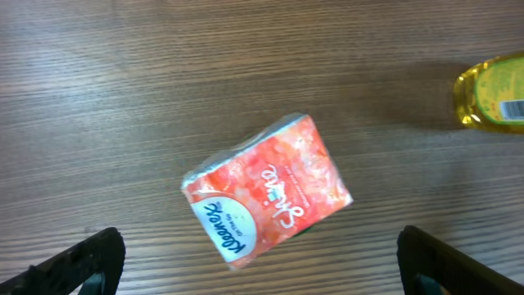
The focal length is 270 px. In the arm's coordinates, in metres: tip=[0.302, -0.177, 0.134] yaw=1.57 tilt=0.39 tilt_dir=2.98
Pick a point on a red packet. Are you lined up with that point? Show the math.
Red packet: at (264, 188)
Going straight down, the gripper lands at: (255, 213)
Offset right in the image ≈ 0.004 m
Offset up in the image ≈ 0.012 m
Image right, in the arm's axes = (cos(yaw), sin(yaw)) = (cos(1.57), sin(1.57)) = (0.001, 1.000)
Image up, in the arm's axes = (-sin(yaw), cos(yaw)) = (-1.000, 0.001)
Move = offset right × image right + offset up × image up = 0.004 × (0.001, 1.000) + 0.012 × (-1.000, 0.001) = (-0.012, 0.004) m
Target = tip + move = (0.302, -0.177) + (-0.012, 0.004) = (0.290, -0.173) m
Distance to move = √((-0.012)² + 0.004²) = 0.013 m
Lined up (within 0.02 m)? 0.013 < 0.02, so yes
